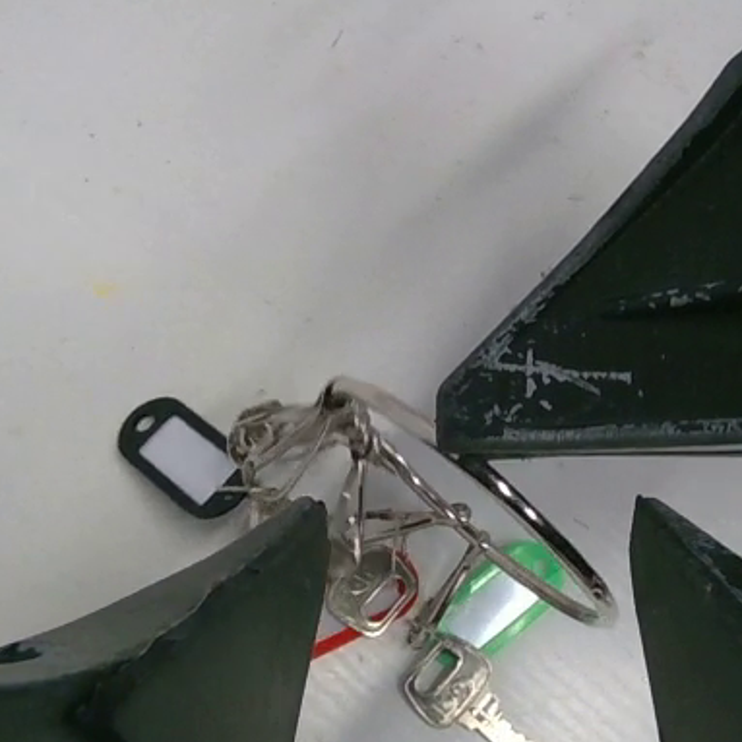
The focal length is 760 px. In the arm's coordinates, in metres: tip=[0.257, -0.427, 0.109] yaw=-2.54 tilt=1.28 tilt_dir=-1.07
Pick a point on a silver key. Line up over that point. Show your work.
Silver key: at (456, 696)
Going straight down, the gripper lands at: (390, 586)
Offset right in the image ≈ 0.021 m
Offset up in the image ≈ -0.030 m
Image right, in the arm's axes = (cos(yaw), sin(yaw)) = (cos(-2.54), sin(-2.54)) = (-0.824, -0.566)
Image up, in the arm's axes = (-sin(yaw), cos(yaw)) = (0.566, -0.824)
Move = offset right × image right + offset up × image up = 0.021 × (-0.824, -0.566) + (-0.030) × (0.566, -0.824) = (-0.034, 0.013) m
Target = tip + move = (0.257, -0.427) + (-0.034, 0.013) = (0.223, -0.414) m
Distance to move = √((-0.034)² + 0.013²) = 0.036 m
Lined up before moving (within 0.02 m)? 0.036 ≥ 0.02, so no
